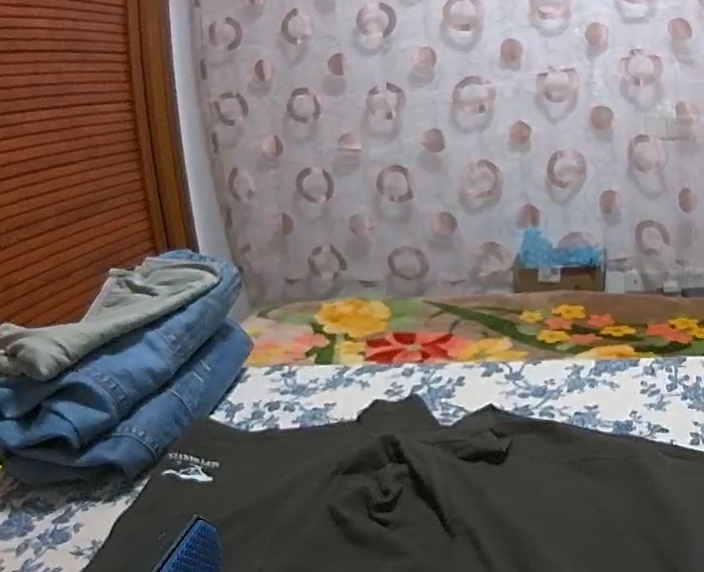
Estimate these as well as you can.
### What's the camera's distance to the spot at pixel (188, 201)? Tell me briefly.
I'd estimate 2.48 m.

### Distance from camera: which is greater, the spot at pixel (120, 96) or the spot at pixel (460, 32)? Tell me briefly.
I'd go with the spot at pixel (460, 32).

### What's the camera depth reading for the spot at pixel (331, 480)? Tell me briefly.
It's about 0.40 m away.

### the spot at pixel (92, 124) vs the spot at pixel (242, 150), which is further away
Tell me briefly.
The spot at pixel (242, 150) is further away.

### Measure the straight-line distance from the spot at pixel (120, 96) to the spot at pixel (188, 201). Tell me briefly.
1.14 m

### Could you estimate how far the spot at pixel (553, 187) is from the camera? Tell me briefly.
About 2.11 m.

